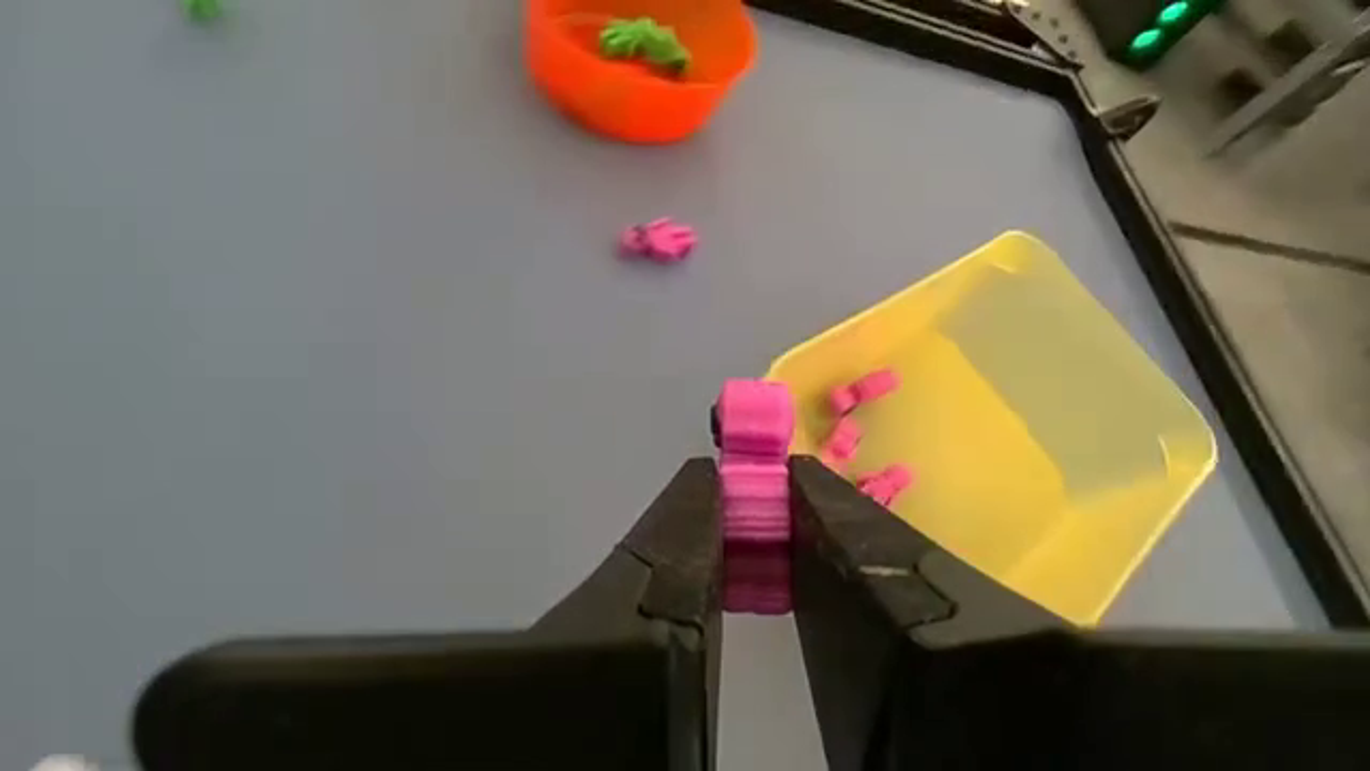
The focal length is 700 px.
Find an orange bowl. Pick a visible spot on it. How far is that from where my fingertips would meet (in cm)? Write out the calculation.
Where the fingertips would meet: at (751, 506), depth ≈ 10.9 cm
Orange bowl: at (638, 106), depth ≈ 32.4 cm
Ahead = object depth - fingertip depth = 32.4 - 10.9 = 21.5 cm
Right of the fingertips ≈ -3.1 cm
Down from the fingertips ≈ -14.8 cm
Total distance = sqrt(ahead^2 + right^2 + down^2) = sqrt(21.5^2 + (-3.1)^2 + (-14.8)^2) = 26.3 cm
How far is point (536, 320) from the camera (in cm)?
28.1
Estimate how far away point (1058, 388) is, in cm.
32.9
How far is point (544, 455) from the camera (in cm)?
25.5
